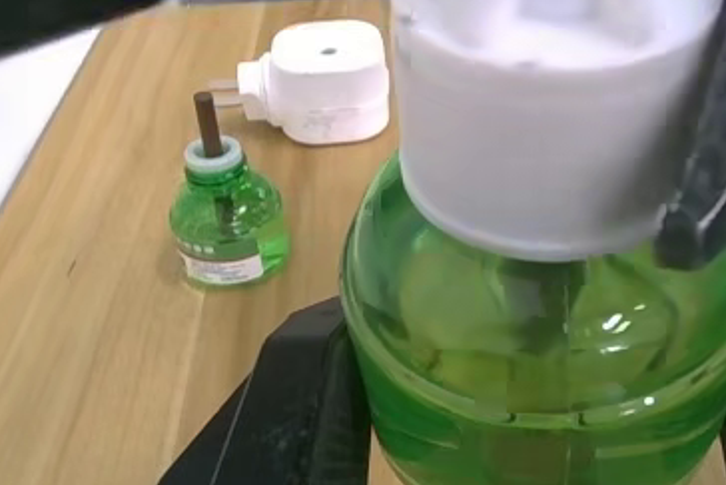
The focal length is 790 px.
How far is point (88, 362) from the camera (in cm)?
28.9
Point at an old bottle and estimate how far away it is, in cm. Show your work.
Location: (220, 220)
Endpoints: (171, 207), (261, 175)
Span in the image = √((261 − 171)² + (207 − 175)²) = 96 px
Actual span ≈ 3.7 cm
Distance = focal length × actual span / span in the image = 790 × 3.7 / 96 = 30.4 cm
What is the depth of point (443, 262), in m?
0.067
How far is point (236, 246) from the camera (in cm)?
31.0
